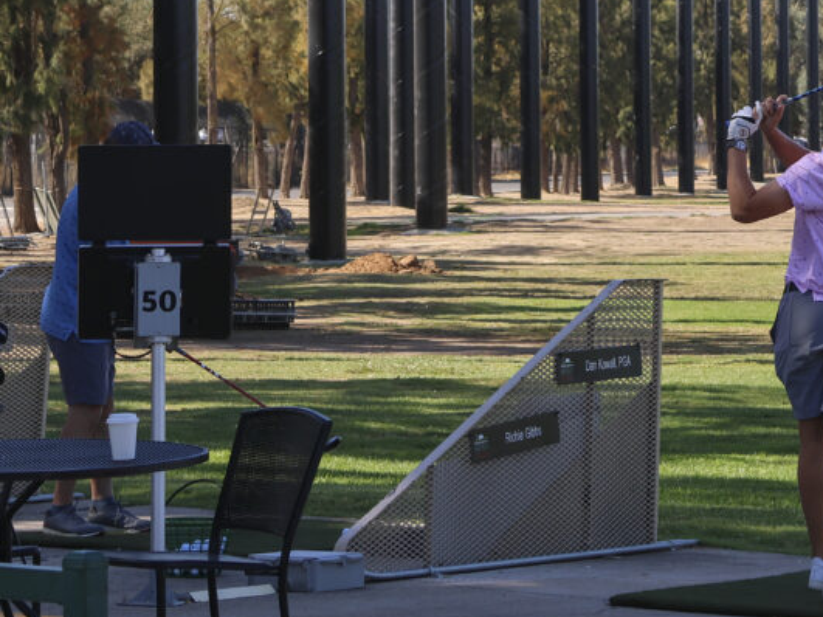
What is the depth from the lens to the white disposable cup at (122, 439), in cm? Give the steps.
Edge pixels: (122, 412), (122, 461)
Physical span parallel to the image plane ≈ 16.1 cm
Apparent span = 461 - 412 = 49 px
Focal length ≈ 2470 px
Distance from the camera = focal length × physical span / apparent span = 2470 × 16.1 / 49 = 811.6 cm
